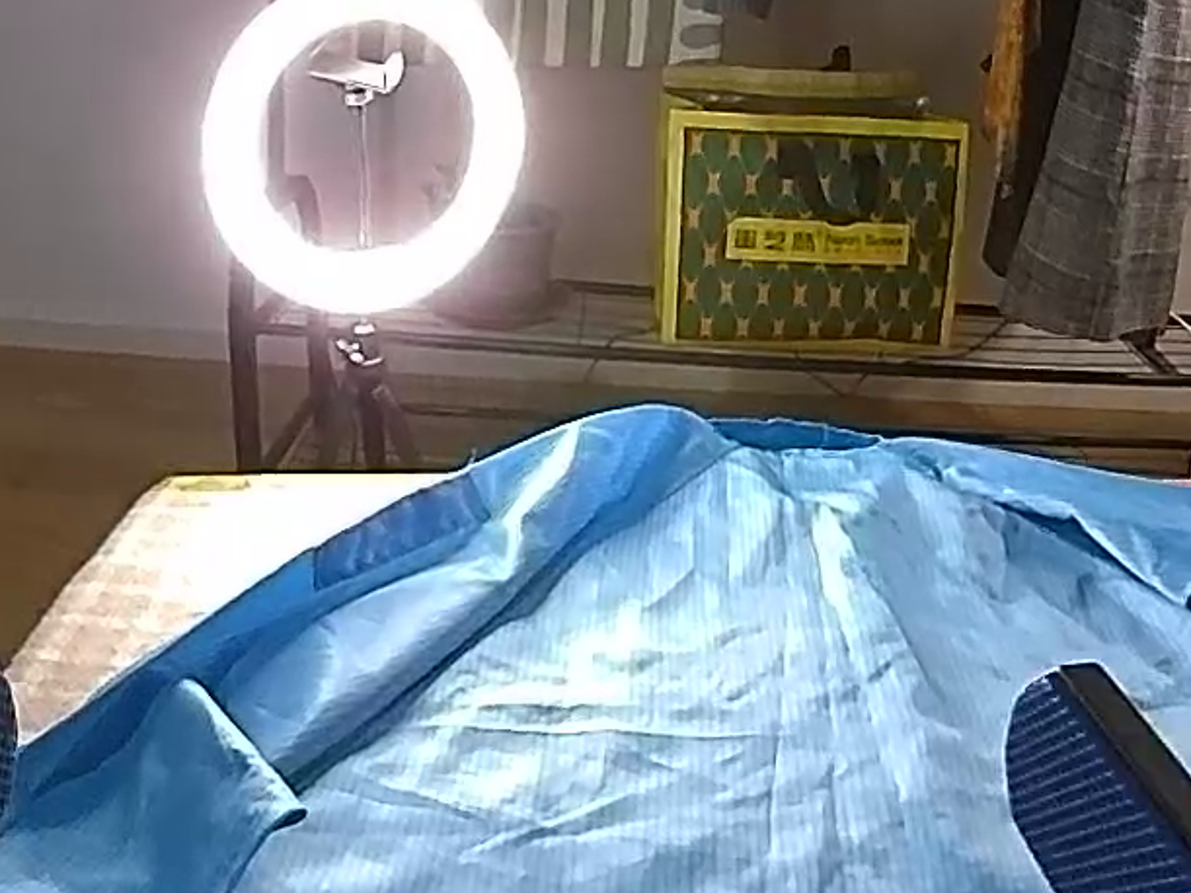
- At which pixel can you see the yellow box, and how far away, in cm?
= <813, 234>, 129.1 cm
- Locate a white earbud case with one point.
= no white earbud case in this image
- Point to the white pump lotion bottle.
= no white pump lotion bottle in this image
- Where in the image do you see a large light-blue jacket, and how far from the camera (in cm)?
= <692, 888>, 48.3 cm
- Point to a checked cloth, then give the depth in cm.
= <108, 595>, 74.8 cm
